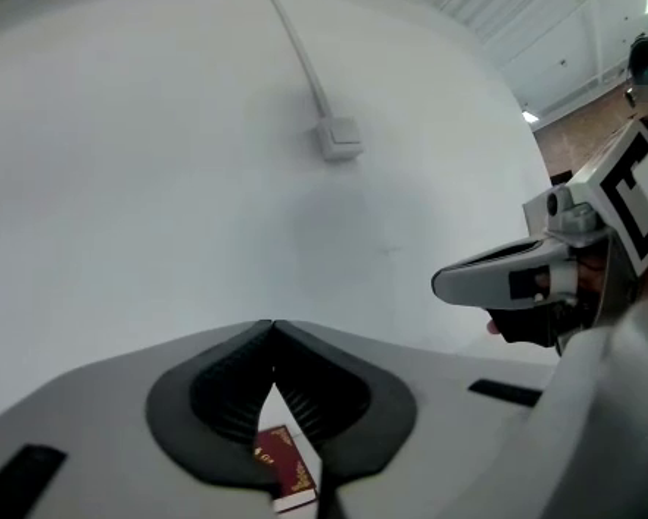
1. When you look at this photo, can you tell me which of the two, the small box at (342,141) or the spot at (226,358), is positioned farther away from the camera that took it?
The small box at (342,141) is deeper.
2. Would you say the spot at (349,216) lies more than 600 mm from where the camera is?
no
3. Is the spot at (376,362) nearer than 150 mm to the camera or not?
yes
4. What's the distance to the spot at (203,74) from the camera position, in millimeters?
The spot at (203,74) sits about 315 mm away.
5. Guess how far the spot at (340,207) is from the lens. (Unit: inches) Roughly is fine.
Somewhere near 18 in.
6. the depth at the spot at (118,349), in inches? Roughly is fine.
11 in.
